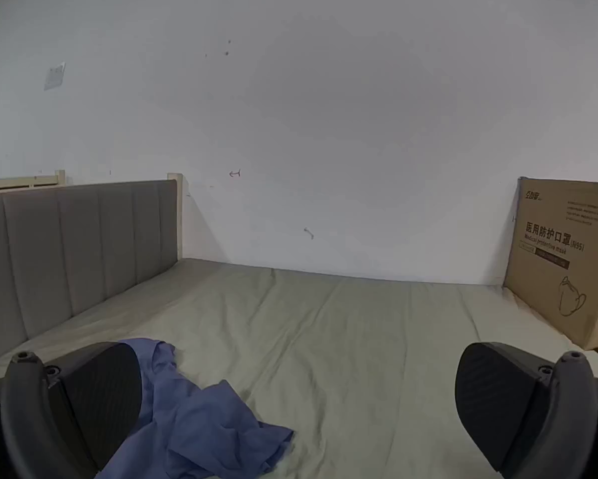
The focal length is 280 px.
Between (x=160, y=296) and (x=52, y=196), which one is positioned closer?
(x=52, y=196)

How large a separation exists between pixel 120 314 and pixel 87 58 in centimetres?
149.8

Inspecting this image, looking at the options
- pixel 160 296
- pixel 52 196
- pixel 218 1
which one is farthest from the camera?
pixel 218 1

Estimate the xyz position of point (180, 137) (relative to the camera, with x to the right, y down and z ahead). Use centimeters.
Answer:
(-53.9, -45.7, 116.3)

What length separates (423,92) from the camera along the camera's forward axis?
99.0 cm

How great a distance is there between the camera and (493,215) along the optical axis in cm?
105.6

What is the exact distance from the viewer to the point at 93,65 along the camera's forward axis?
111.8 cm

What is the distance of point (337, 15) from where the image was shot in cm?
95.7

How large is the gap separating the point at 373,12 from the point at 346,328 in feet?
4.070

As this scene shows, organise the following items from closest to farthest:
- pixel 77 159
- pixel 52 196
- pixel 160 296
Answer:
pixel 52 196
pixel 160 296
pixel 77 159

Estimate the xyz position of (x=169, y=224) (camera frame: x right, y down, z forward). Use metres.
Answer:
(-0.544, -0.056, 1.122)

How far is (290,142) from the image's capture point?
3.649ft

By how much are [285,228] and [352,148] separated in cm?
42.8

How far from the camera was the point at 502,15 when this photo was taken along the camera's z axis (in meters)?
0.822

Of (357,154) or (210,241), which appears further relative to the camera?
(210,241)

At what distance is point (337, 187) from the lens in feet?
3.697

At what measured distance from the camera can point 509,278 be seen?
3.460ft

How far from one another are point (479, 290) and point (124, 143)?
1790mm

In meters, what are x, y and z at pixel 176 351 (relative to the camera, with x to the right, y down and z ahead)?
(-0.279, 0.262, 0.588)

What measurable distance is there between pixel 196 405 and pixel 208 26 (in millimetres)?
1431

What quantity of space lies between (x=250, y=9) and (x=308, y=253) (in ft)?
3.747

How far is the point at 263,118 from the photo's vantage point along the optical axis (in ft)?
3.620

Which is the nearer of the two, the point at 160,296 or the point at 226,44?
the point at 160,296
